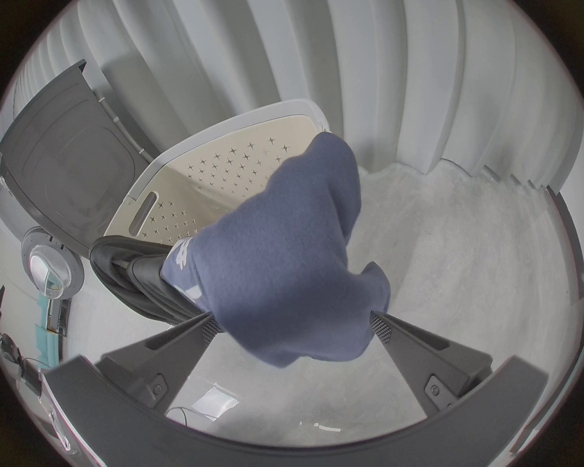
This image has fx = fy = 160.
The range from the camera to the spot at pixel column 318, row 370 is 0.290 m.
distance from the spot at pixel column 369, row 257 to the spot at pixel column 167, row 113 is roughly 0.879 m
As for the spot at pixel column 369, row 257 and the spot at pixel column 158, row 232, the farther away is the spot at pixel column 369, row 257.
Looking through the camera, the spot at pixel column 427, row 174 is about 0.487 m away.
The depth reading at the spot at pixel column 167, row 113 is 0.417 m.
